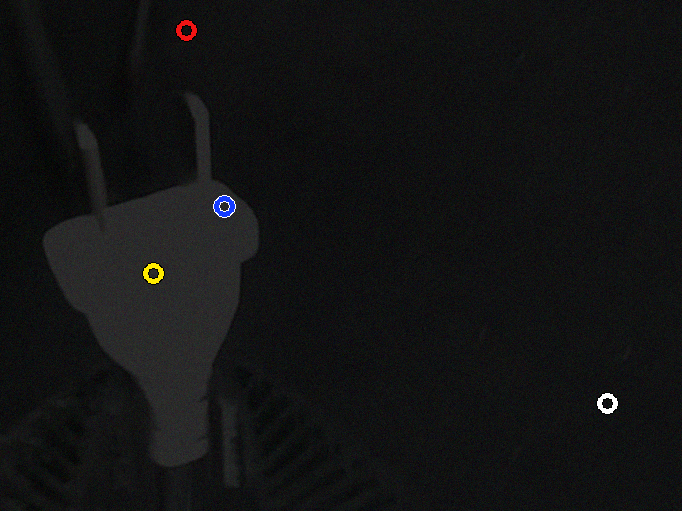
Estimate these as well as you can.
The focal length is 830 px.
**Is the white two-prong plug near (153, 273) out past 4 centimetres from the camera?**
yep

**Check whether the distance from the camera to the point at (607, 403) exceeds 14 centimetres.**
yep

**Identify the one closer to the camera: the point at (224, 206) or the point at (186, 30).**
the point at (224, 206)

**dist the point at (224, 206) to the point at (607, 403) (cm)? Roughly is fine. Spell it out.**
thirteen centimetres

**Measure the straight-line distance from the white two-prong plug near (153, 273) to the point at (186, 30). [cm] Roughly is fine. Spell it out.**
eight centimetres

